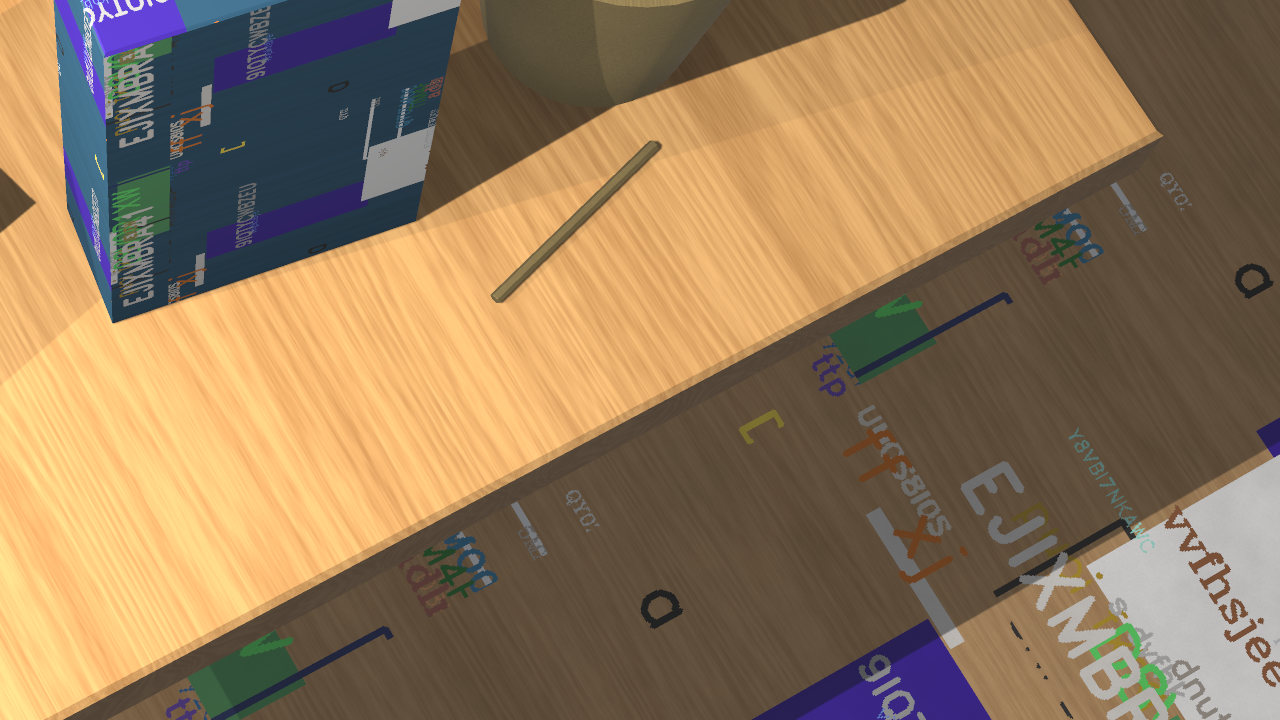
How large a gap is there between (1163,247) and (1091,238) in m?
0.04

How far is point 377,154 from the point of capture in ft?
2.72

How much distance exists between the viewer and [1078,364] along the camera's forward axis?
1581 mm

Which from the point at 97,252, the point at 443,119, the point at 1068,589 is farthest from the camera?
the point at 1068,589

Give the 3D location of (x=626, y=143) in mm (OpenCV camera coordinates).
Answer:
(-4, -63, 908)

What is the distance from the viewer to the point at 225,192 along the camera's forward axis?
31.91 inches

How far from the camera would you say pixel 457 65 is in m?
0.91

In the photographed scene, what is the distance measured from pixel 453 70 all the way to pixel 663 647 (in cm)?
63.4

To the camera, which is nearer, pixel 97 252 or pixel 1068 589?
pixel 97 252

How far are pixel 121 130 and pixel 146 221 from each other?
2.46 inches

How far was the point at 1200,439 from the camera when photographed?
5.174 feet

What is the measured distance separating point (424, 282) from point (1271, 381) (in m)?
0.81

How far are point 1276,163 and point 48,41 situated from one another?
90.1cm

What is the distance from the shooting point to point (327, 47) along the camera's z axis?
2.467ft

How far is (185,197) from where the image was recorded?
80.2 centimetres

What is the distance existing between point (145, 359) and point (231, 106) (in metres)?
0.13

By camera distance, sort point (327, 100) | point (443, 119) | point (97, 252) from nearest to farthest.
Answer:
point (327, 100) → point (97, 252) → point (443, 119)

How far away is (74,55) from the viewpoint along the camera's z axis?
751 millimetres

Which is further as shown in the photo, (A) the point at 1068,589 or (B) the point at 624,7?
(A) the point at 1068,589

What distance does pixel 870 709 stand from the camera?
1.50m

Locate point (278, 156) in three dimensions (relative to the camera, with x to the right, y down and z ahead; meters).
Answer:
(-0.093, -0.053, 0.803)

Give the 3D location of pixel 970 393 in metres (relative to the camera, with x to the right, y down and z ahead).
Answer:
(0.167, 0.017, 1.567)
